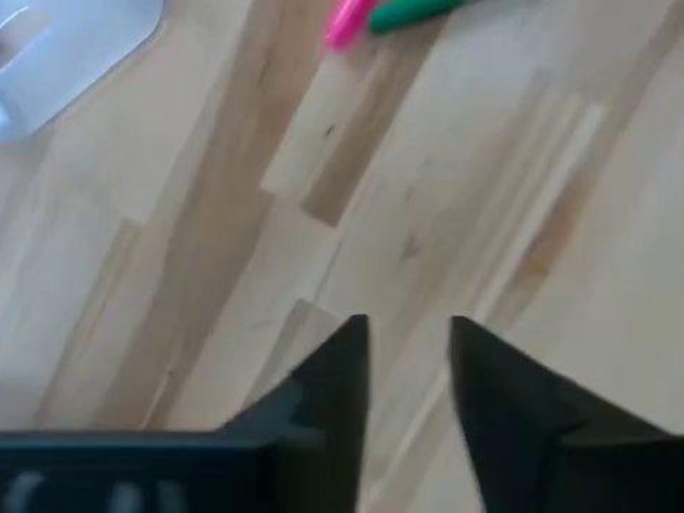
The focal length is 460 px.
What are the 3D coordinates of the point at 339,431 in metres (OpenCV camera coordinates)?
(0.000, 0.023, 0.062)

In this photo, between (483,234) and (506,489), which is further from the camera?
(483,234)

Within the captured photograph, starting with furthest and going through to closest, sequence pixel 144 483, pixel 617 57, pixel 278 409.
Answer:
pixel 617 57
pixel 278 409
pixel 144 483

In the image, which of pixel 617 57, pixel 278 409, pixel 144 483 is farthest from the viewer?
pixel 617 57

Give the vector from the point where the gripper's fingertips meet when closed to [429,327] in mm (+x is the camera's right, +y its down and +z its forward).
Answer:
(27, 16, 125)

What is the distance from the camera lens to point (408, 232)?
0.23 metres

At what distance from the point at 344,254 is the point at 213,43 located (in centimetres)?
12.3

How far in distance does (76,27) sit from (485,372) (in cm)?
26.3

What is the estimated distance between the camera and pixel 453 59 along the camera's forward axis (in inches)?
8.61

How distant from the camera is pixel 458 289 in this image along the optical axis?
22.9cm

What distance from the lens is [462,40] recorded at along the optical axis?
0.22m

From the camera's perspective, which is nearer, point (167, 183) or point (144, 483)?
point (144, 483)

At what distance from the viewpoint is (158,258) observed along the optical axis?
9.76 inches

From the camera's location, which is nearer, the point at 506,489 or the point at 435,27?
the point at 506,489

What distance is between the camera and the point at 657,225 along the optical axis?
0.21 metres

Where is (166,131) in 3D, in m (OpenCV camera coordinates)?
(-0.089, -0.063, 0.240)

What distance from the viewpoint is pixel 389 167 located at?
22.8 centimetres

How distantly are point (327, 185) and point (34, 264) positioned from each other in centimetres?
16.3

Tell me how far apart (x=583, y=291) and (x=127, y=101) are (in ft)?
0.82

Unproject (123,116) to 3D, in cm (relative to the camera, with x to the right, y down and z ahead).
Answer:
(-11.1, -7.1, 24.2)

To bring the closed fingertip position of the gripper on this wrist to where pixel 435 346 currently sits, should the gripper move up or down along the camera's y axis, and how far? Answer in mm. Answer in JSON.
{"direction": "down", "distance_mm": 26}

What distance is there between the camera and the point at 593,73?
211 mm

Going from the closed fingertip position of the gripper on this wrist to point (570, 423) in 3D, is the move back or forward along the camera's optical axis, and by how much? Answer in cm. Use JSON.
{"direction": "back", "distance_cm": 5.0}

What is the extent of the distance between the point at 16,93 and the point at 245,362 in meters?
0.18

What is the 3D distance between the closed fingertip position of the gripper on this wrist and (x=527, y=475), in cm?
4.7

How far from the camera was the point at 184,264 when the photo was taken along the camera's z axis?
24.6 cm

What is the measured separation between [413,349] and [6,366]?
224mm
